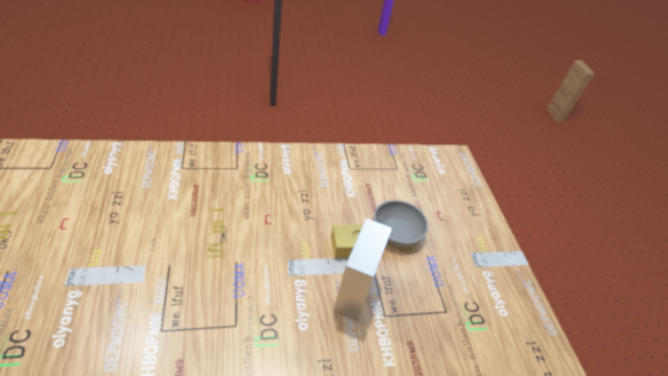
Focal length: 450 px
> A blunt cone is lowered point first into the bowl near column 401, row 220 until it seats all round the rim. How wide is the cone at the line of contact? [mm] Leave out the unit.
103
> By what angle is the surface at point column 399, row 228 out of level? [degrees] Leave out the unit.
0
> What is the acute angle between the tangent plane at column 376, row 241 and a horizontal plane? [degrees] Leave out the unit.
0
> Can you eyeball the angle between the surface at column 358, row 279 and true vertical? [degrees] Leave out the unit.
0
